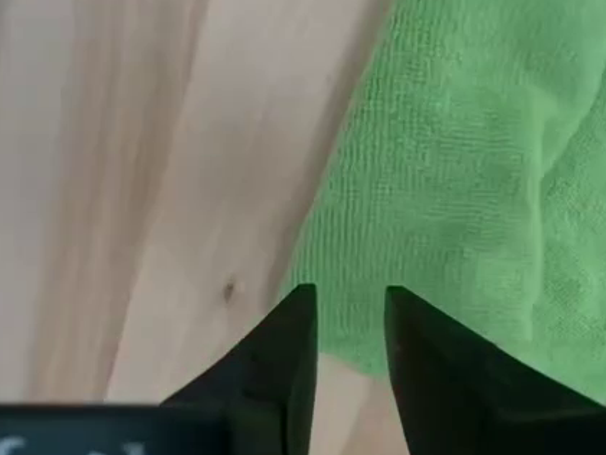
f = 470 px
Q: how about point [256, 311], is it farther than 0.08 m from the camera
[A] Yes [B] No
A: A
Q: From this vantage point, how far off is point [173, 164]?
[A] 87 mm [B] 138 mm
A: B
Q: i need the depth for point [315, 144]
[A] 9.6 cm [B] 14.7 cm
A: B
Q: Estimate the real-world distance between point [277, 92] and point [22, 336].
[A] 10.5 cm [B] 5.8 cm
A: A
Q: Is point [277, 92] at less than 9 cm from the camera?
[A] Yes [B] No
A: B
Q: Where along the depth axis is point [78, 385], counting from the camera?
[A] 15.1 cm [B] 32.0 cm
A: A
